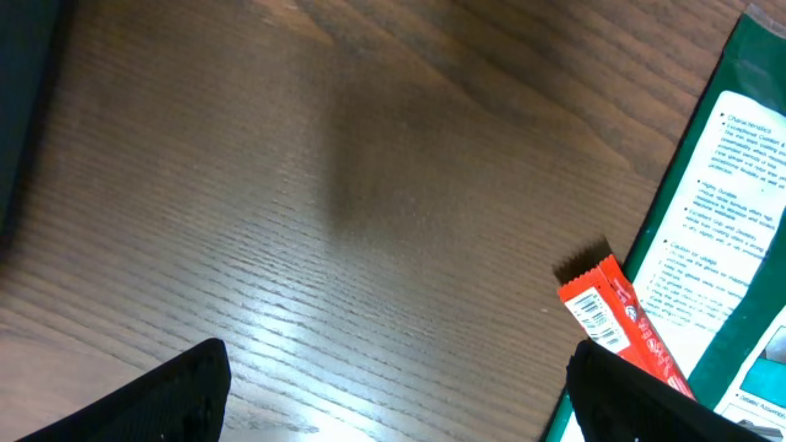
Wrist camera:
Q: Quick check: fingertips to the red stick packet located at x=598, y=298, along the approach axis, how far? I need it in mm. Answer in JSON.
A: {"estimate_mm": 85}
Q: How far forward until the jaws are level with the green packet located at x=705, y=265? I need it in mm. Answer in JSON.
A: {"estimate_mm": 95}
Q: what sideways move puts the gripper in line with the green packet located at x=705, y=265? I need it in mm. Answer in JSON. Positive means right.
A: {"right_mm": 153}
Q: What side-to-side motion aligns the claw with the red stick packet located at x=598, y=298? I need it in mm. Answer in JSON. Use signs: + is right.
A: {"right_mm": 98}
